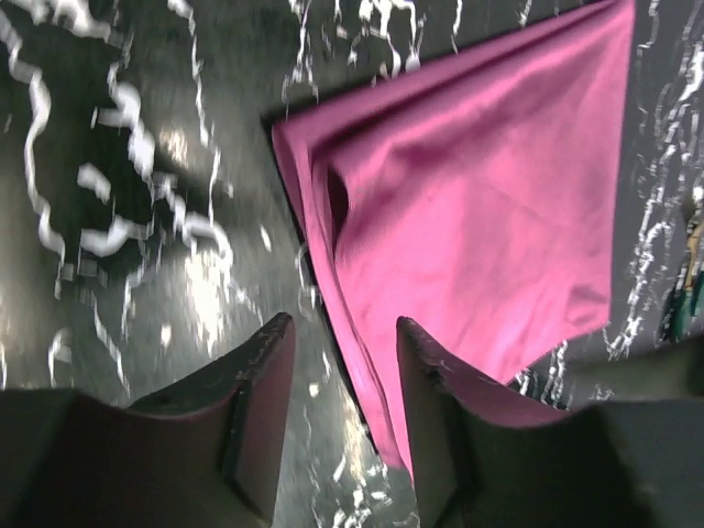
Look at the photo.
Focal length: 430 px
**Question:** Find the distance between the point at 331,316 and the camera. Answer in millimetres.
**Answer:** About 227 mm.

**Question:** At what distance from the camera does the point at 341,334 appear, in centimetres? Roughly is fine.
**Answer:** About 24 cm.

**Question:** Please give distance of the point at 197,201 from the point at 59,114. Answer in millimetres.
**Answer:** About 52 mm.

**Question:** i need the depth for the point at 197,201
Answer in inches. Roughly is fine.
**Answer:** About 7 in.

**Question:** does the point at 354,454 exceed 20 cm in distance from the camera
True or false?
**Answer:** True.

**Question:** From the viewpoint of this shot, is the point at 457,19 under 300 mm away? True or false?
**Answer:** True.

